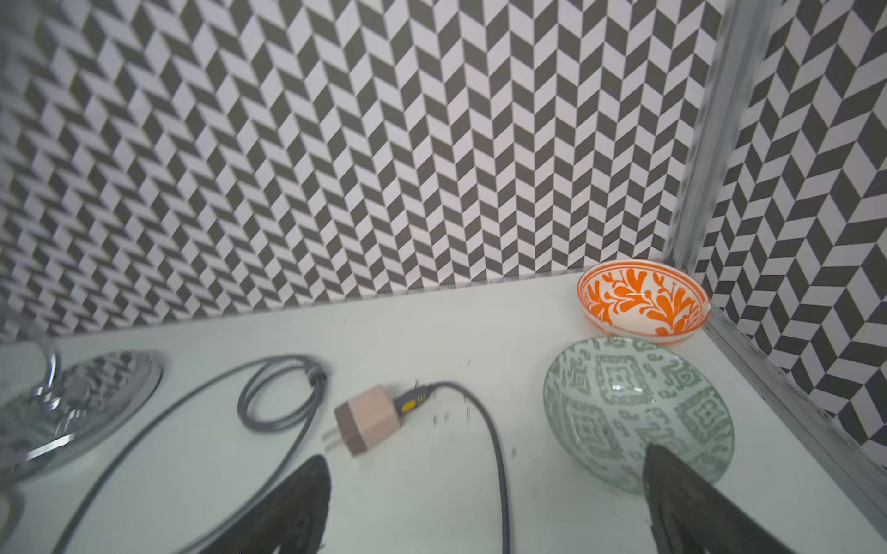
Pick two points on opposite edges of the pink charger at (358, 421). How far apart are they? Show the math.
True size: about 4.3 cm
Opposite edges: (347, 401), (372, 446)
Size in pixels = sqrt((372 - 347)^2 + (446 - 401)^2) = 51 px
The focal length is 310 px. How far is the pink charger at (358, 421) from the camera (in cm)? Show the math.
Depth = focal length * true size / size in pixels = 310 * 4.3 / 51 = 26.1 cm
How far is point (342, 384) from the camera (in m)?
0.321
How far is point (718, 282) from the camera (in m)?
0.354
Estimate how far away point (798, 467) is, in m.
0.237
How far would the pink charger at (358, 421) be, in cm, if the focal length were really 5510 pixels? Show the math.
Depth = focal length * true size / size in pixels = 5510 * 4.3 / 51 = 464.6 cm
